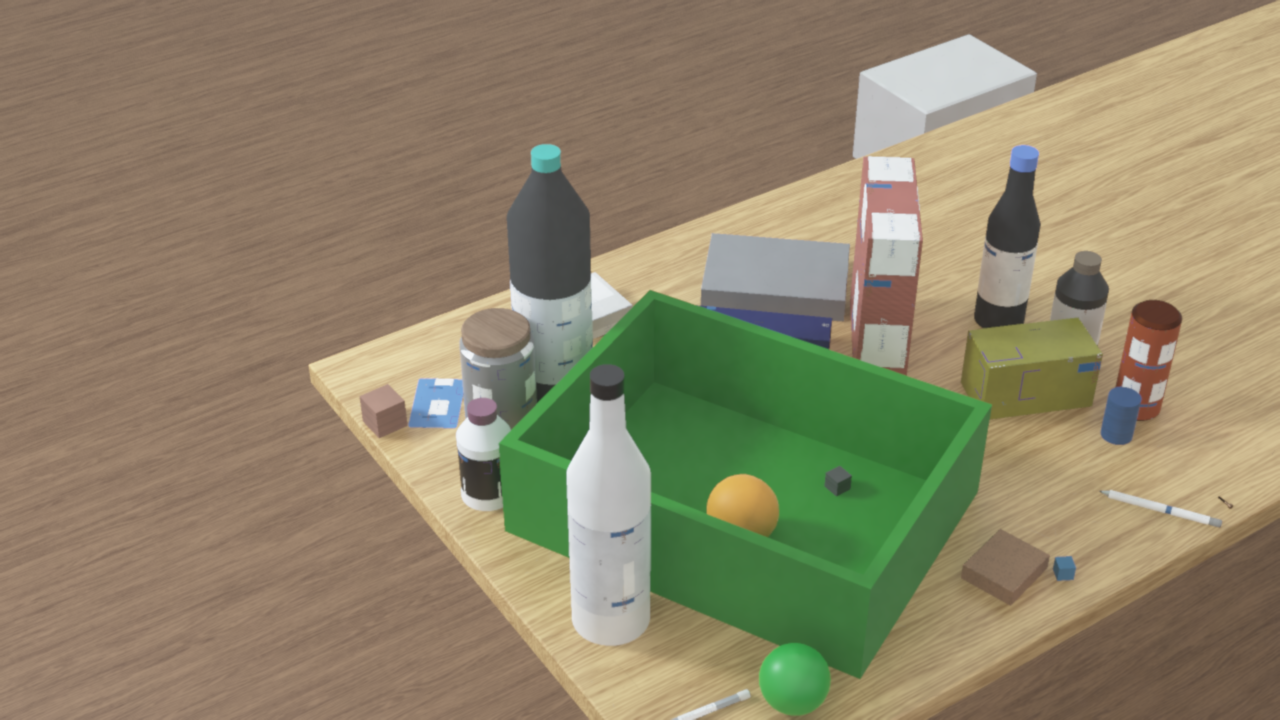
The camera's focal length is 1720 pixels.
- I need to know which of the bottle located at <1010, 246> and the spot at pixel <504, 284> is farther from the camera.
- Probably the spot at pixel <504, 284>.
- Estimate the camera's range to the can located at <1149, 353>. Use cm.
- The camera is 185 centimeters from the can located at <1149, 353>.
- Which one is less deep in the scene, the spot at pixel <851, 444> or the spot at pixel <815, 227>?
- That would be the spot at pixel <851, 444>.
